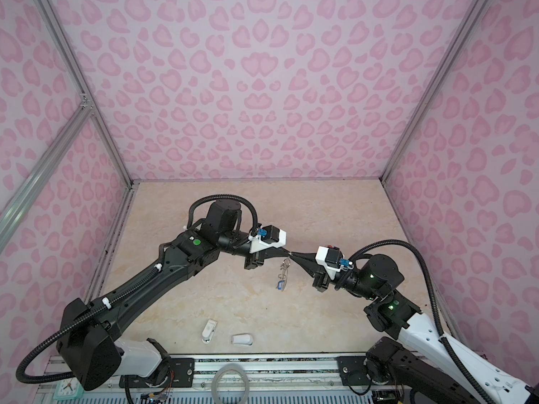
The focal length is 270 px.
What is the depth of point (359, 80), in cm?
92.1
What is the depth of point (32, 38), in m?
0.71
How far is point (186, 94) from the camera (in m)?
0.95
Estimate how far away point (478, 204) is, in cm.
79.5
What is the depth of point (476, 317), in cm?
80.1
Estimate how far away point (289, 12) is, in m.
0.78
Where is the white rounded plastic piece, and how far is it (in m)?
(241, 339), 0.786 m
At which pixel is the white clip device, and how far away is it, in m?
(208, 332), 0.784 m
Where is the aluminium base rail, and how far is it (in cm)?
(275, 378), 74.4 cm
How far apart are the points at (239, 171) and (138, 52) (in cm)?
59.2
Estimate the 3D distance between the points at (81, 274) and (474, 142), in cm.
132.5
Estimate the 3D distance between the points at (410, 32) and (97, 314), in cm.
107.7
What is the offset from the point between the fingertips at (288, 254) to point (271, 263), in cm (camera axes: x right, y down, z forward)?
-3.8, 2.7, 1.9
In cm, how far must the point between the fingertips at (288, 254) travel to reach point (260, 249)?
10.5
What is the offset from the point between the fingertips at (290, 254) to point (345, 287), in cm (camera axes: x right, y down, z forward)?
11.5, 6.4, -5.3
